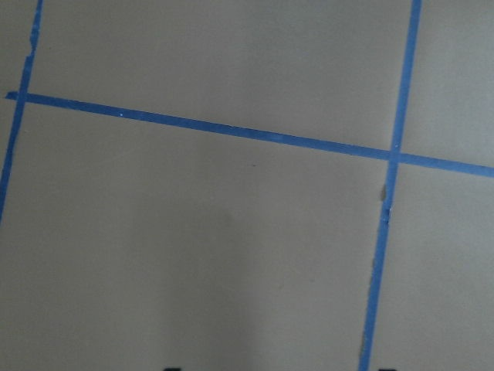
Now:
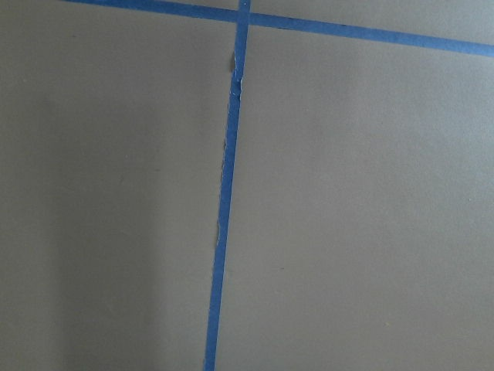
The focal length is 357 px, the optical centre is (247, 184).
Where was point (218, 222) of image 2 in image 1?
[364, 333]
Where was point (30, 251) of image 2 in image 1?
[196, 344]
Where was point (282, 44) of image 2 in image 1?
[428, 180]
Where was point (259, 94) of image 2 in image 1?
[406, 221]
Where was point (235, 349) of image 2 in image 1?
out of view
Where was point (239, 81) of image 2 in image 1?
[388, 209]
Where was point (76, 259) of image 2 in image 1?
[235, 355]
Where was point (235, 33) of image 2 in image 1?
[386, 169]
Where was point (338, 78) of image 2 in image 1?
[478, 211]
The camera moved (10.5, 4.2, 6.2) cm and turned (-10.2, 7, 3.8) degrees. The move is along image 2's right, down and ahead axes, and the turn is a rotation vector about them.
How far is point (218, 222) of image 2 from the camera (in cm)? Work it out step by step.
Match in image 1: (364, 333)
Lens distortion: small
Without the rotation = (364, 333) rotated by (10.2, -7, -3.8) degrees = (319, 254)
Disparity in x = 319 - 218 = 101 px
Pixels from centre = 319 - 247 = 72 px
Depth = (focal length × move right - pixels from centre × move ahead) / disparity = (357 × 10.5 - 72 × 6.2) / 101 = (3748.5 - 446.4) / 101 = 3302.1 / 101 = 32.7 cm
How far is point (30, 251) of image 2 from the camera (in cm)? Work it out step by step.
Match in image 1: (196, 344)
Lens distortion: small
Without the rotation = (196, 344) rotated by (10.2, -7, -3.8) degrees = (163, 280)
Disparity in x = 163 - 30 = 133 px
Pixels from centre = 163 - 247 = -84 px
Depth = (focal length × move right - pixels from centre × move ahead) / disparity = (357 × 10.5 - (-84) × 6.2) / 133 = (3748.5 - (-520.8)) / 133 = 4269.3 / 133 = 32.1 cm
